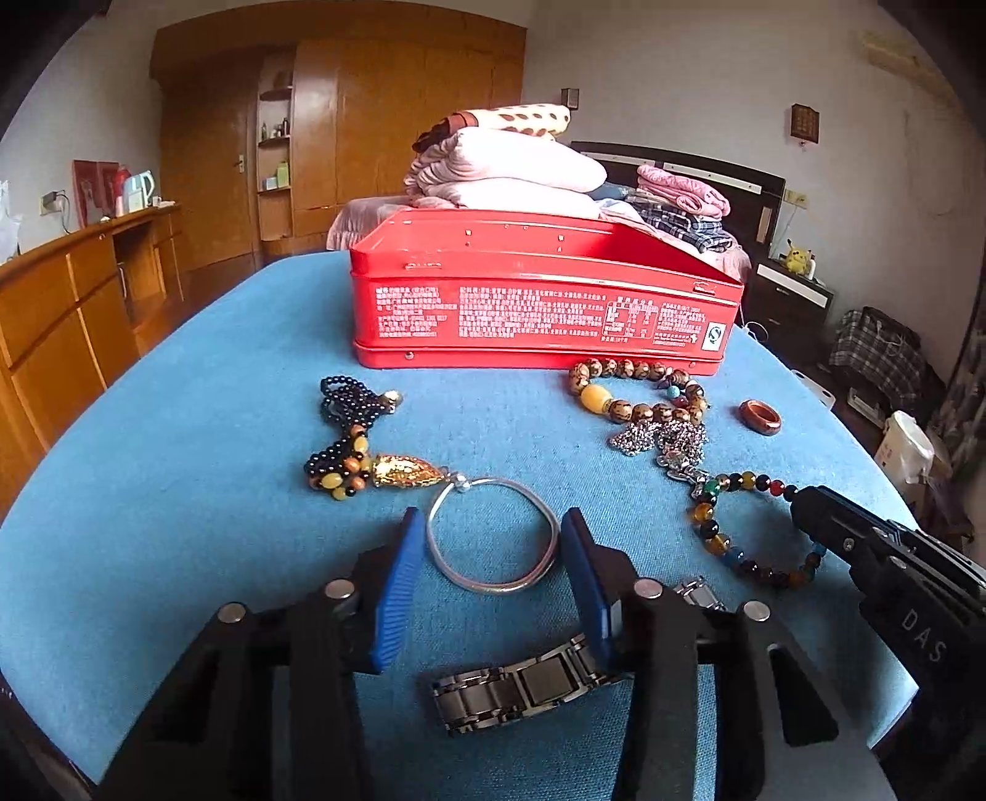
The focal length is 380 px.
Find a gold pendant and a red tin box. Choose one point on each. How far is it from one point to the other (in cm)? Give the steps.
Gold pendant: at (392, 471), depth ≈ 13.5 cm
Red tin box: at (450, 288), depth ≈ 18.3 cm
Difference across the image ≈ 8.7 cm
Depth difference = 18.3 − 13.5 = 4.8 cm
Distance = √(difference across the image² + depth difference²) = √(8.7² + 4.8²) = 9.9 cm
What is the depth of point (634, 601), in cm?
7.2
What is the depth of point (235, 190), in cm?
241.1
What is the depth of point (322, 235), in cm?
280.9
